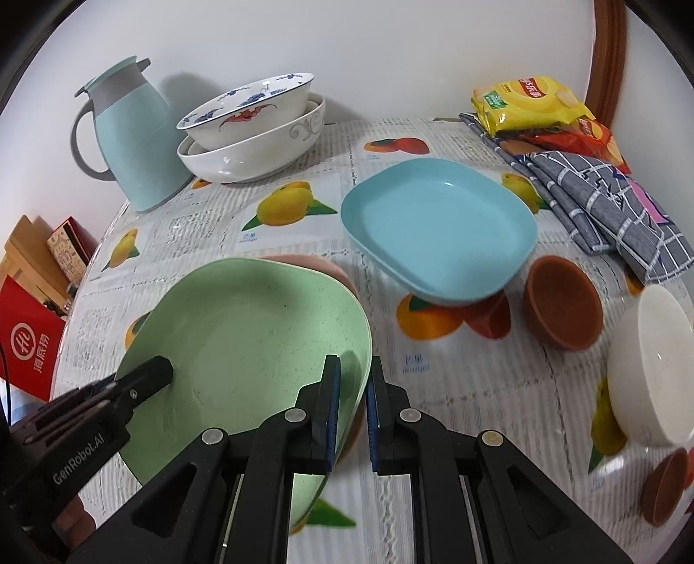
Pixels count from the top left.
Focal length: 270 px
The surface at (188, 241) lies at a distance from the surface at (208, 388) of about 17.8 cm.
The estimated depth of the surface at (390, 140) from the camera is 31.5 cm.
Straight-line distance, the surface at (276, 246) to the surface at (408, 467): 19.7 cm.
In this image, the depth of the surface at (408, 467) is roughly 6.5 cm.
